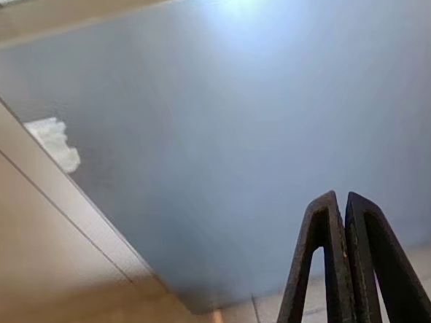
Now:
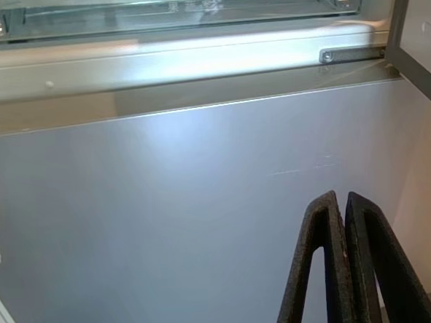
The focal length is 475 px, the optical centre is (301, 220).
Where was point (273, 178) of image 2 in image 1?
[346, 54]
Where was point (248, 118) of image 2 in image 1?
out of view
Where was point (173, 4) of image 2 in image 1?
out of view
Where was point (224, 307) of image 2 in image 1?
[302, 194]
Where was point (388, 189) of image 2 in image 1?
out of view
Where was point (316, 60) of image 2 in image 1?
out of view
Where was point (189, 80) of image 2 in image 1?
out of view
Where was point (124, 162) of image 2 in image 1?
[183, 50]
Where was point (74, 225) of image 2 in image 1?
[143, 121]
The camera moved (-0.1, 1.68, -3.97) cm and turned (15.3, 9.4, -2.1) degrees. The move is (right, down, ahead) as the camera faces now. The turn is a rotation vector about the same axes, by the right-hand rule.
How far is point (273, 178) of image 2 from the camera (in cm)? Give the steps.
Same point in image 1: (346, 54)
Lens distortion: small
Corrected for the turn = (346, 54) rotated by (-15.3, -9.4, 2.1) degrees = (271, 188)
Shift in y = 188 − 178 = 10 px
Pixels from centre = 188 − 220 = -32 px
Depth = (focal length × move down − pixels from centre × move ahead) / shift = (475 × 1.68 − (-32) × (-3.97)) / 10 = (798 − 127.04) / 10 = 670.96 / 10 = 67.1 cm
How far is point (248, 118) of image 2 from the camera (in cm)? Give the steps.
Same point in image 1: out of view, so can't triangulate
Depth ≈ 58.8 cm
